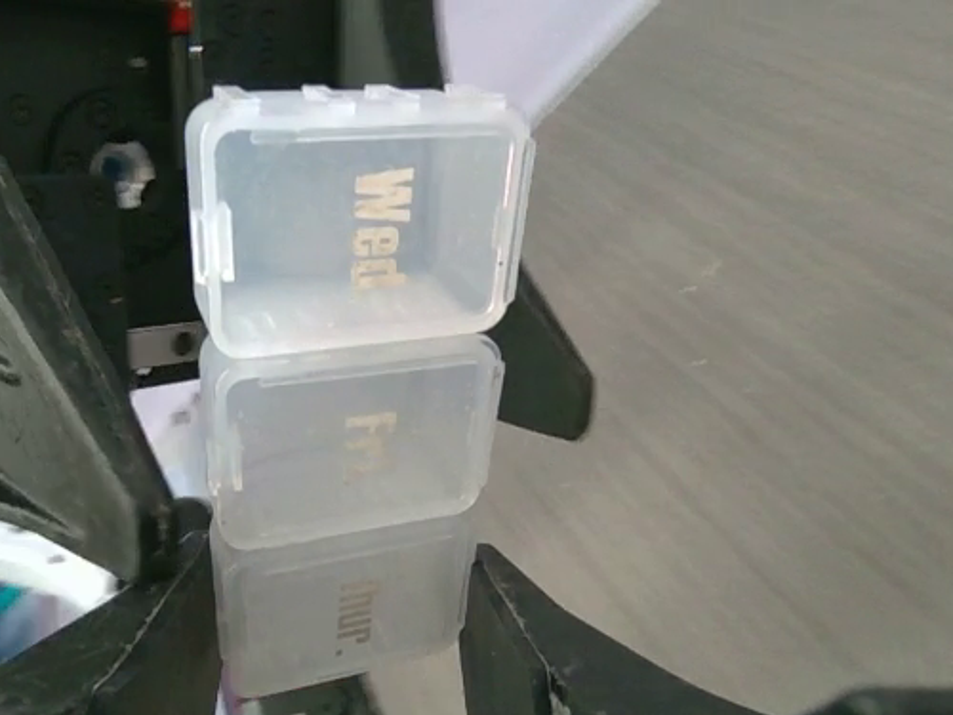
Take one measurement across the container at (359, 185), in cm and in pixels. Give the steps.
Real size ≈ 2.8 cm
Endpoints: (358, 90), (361, 346)
Size in the image = √((361 − 358)² + (346 − 90)²) = 256 px
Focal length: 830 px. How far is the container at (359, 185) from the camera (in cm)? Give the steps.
Depth = focal length × real size / size in the image = 830 × 2.8 / 256 = 9.1 cm
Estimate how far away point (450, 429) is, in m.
0.111
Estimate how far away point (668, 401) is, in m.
0.487
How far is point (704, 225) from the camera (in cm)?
52.5
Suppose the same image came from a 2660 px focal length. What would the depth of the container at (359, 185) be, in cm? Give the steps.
Depth = focal length × real size / size in the image = 2660 × 2.8 / 256 = 29.1 cm
